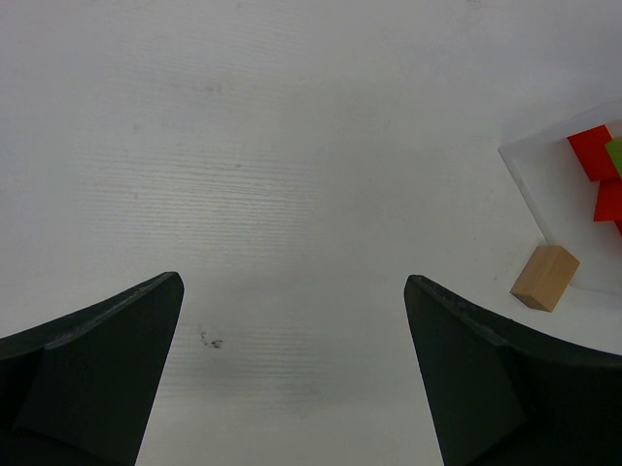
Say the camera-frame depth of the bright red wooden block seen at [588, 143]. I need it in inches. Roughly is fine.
13

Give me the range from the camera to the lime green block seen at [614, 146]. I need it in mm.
311

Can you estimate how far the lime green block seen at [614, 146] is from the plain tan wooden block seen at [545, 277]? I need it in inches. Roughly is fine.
5

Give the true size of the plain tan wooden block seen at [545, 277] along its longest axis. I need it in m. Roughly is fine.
0.05

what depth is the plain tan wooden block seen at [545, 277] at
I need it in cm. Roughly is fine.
30

